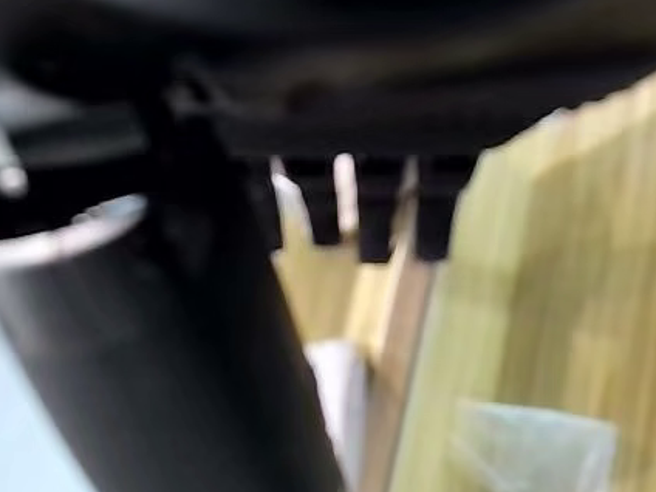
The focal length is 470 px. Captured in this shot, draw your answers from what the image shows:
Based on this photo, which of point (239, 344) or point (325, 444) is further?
point (325, 444)

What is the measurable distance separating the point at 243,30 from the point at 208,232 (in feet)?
0.09

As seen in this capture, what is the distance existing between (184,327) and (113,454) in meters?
0.02

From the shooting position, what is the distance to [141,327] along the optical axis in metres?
0.06

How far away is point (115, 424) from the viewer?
6.6 cm

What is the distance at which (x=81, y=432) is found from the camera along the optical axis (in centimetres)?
6.8

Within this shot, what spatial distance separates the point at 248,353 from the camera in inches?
2.75

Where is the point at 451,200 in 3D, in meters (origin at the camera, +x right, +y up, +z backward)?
(0.032, 0.012, -0.116)

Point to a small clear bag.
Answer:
(537,485)

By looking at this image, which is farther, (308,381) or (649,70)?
(308,381)

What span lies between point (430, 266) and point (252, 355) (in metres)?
0.13

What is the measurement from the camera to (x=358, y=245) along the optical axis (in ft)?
0.45

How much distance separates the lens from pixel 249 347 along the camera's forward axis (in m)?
0.07

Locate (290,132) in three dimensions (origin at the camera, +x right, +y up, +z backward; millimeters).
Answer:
(-5, 16, -65)

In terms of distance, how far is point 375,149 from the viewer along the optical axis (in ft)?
0.22

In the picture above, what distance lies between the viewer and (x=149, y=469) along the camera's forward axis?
7.1cm

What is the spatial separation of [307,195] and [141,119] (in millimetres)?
72

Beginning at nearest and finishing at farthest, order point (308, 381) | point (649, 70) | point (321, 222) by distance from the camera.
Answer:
point (649, 70), point (308, 381), point (321, 222)
